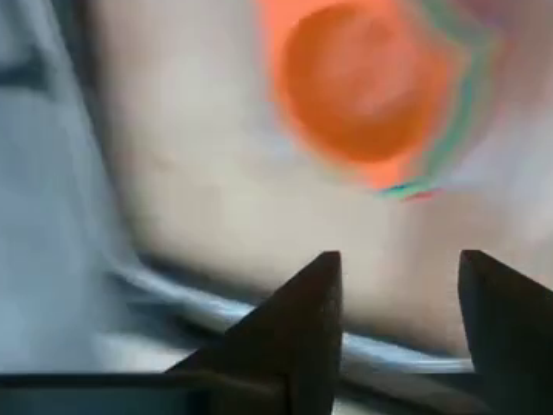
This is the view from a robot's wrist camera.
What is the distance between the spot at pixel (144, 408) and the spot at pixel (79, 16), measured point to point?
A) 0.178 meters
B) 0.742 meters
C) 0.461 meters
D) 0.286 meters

D)

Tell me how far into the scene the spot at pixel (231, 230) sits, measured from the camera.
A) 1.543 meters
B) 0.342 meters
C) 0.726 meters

B)

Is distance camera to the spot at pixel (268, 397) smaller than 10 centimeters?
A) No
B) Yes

B)

